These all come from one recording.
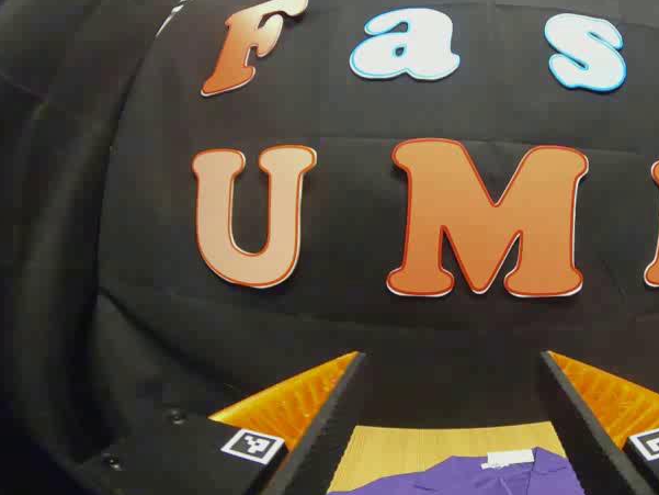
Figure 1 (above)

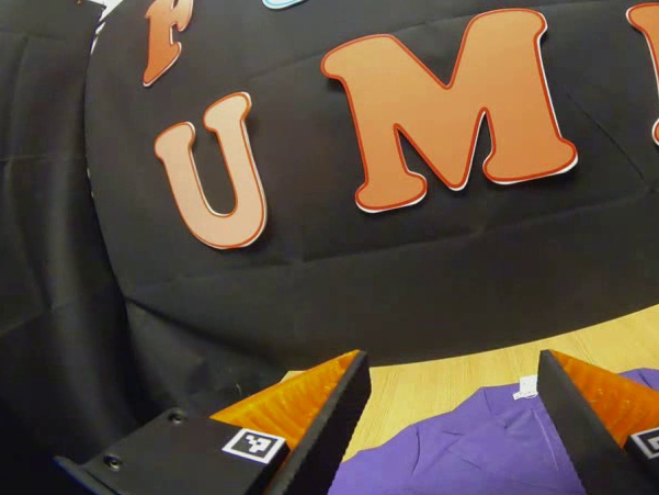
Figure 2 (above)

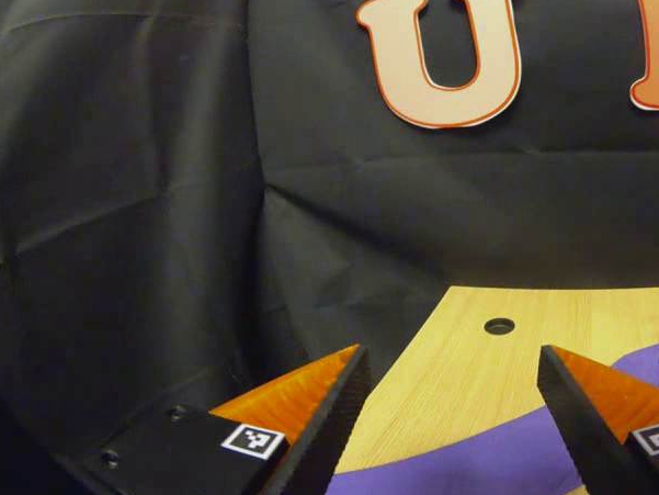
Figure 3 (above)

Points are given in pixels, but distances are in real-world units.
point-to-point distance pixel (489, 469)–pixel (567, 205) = 51.0 centimetres
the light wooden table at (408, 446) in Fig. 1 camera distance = 65.6 centimetres
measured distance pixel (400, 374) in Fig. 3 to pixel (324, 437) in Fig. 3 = 48.3 centimetres
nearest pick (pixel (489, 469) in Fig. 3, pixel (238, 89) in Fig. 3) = pixel (489, 469) in Fig. 3
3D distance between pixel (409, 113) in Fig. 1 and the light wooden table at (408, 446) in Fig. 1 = 80.8 centimetres
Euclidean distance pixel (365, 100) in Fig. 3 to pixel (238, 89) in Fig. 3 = 35.3 centimetres
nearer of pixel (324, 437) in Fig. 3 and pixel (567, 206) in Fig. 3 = pixel (324, 437) in Fig. 3
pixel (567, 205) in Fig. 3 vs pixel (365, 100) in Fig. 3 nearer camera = pixel (567, 205) in Fig. 3
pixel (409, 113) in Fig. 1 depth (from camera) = 63.8 centimetres
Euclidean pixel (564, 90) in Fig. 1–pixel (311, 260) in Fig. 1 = 66.5 centimetres
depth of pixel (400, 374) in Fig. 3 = 53.8 centimetres
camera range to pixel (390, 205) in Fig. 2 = 59.6 centimetres
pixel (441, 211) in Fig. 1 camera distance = 62.6 centimetres
